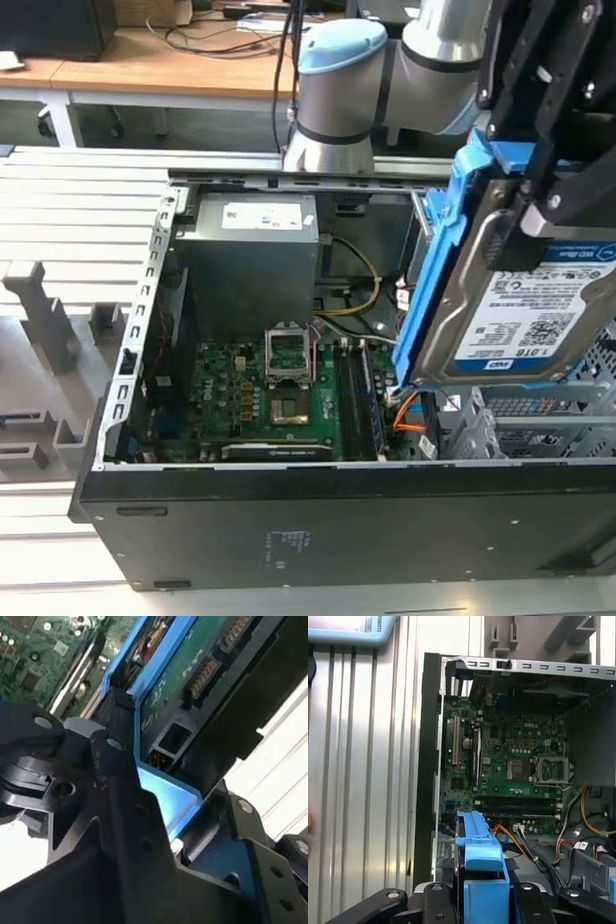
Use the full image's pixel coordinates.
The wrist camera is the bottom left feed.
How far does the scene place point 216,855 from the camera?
116 millimetres

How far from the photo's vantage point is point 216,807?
0.429 ft

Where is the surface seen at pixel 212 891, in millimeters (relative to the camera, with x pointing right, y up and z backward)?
(12, -25, -89)

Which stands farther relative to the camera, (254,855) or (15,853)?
(15,853)

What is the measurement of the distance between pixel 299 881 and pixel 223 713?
1.93 inches

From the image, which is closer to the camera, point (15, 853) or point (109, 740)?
point (109, 740)

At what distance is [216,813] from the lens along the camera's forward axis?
130mm

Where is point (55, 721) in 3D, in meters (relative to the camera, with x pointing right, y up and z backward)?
(-0.027, 0.013, -0.115)

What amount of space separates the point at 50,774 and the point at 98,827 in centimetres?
2.7

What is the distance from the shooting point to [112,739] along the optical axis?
124 millimetres

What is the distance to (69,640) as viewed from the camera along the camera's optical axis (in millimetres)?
438

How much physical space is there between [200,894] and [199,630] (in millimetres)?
81

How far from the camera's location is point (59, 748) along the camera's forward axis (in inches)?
4.52

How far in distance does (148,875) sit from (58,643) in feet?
1.338

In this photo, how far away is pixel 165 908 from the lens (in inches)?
2.75

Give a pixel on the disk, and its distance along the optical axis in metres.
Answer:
(240, 622), 0.114 metres

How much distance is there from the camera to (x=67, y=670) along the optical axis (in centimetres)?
45.6

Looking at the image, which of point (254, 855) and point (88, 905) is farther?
point (254, 855)
